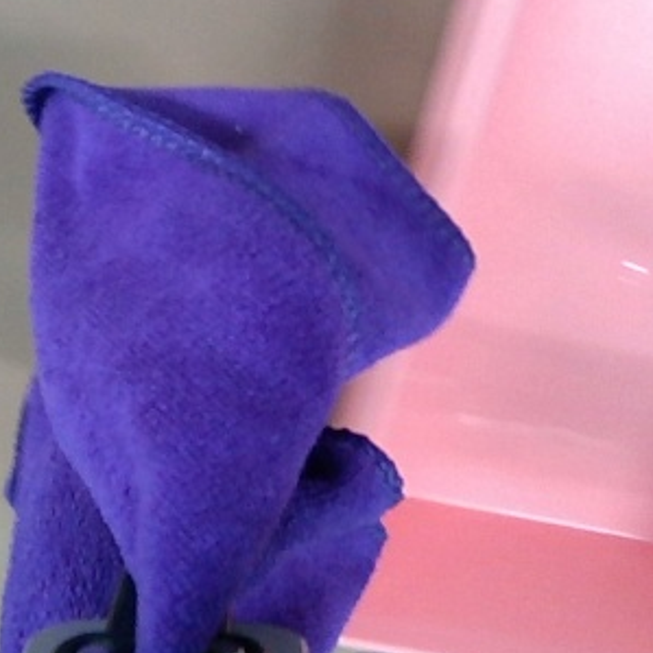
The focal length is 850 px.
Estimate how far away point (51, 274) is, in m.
0.15
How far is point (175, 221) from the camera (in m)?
0.14
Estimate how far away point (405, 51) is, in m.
0.35
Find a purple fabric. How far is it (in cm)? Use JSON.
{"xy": [193, 346], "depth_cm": 13.3}
